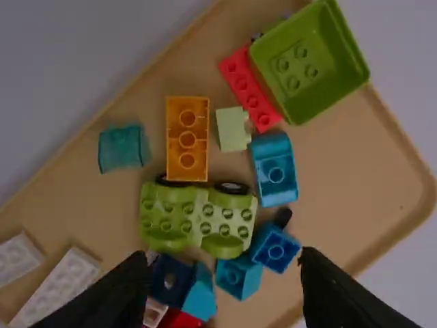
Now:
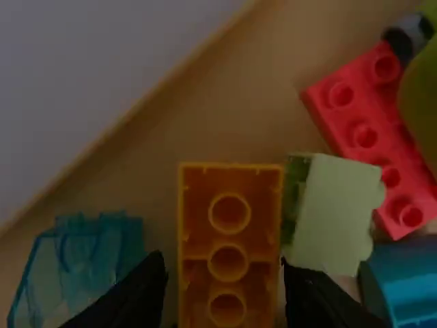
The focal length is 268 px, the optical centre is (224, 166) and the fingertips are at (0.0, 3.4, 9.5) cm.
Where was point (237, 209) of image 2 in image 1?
[191, 117]
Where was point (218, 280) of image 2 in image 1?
[183, 148]
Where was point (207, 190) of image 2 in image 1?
[178, 108]
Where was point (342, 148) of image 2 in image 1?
[234, 90]
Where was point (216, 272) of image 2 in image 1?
[182, 144]
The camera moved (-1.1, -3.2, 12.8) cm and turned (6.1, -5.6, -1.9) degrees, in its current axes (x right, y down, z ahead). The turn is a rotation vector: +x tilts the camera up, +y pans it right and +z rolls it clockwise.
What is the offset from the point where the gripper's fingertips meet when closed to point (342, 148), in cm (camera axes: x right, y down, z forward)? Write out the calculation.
Match in image 1: (234, 90)
Lens distortion: small
Corrected for the turn = (234, 90) rotated by (-6.1, 5.6, 1.9) degrees = (262, 120)
Disparity in x = 262 - 342 = -80 px
Pixels from centre = 262 - 224 = 38 px
Depth = (focal length × move right - pixels from centre × move ahead) / disparity = (268 × (-1.1) - 38 × 12.8) / (-80) = (-294.8 - 486.4) / (-80) = -781.2 / (-80) = 9.8 cm
Right of the camera = (x - centre x) × depth / focal length = (342 - 224) × 9.8 / 268 = 4.3 cm
Down from the camera = (y - centre y) × depth / focal length = (148 - 166) × 9.8 / 268 = -0.7 cm
Offset = (right, down, depth) - fingertips = (4.3, -0.7, 9.8) - (0.0, 3.4, 9.5) = (4.3, -4.1, 0.3) cm
If I closed now, would that point be between the fingertips? no
